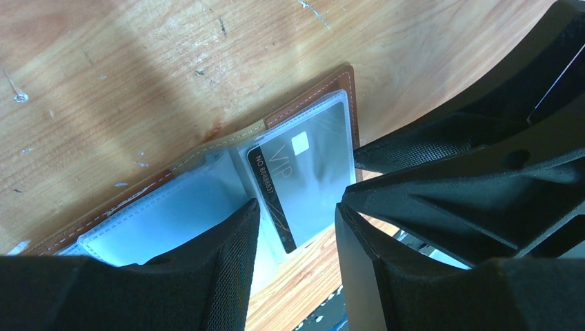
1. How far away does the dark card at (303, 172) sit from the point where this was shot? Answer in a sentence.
I'd say 15.7 centimeters.
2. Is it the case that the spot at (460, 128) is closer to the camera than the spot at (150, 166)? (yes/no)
No
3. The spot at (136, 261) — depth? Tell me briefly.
Maybe 12.2 centimeters.
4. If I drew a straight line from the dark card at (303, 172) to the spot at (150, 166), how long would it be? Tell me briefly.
Straight line: 7.4 centimeters.
